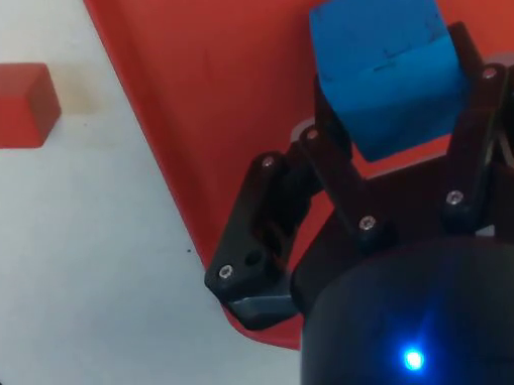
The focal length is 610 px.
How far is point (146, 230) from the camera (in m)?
0.357
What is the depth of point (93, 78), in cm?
29.9
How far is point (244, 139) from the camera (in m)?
0.319
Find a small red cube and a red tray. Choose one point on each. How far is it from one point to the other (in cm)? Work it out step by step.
Small red cube: at (17, 103), depth ≈ 27.0 cm
Red tray: at (188, 22), depth ≈ 28.1 cm
Offset in the image plane ≈ 8.1 cm
Depth offset = 28.1 - 27.0 = 1.1 cm
Distance = √(offset in the image plane² + depth offset²) = √(8.1² + 1.1²) = 8.2 cm
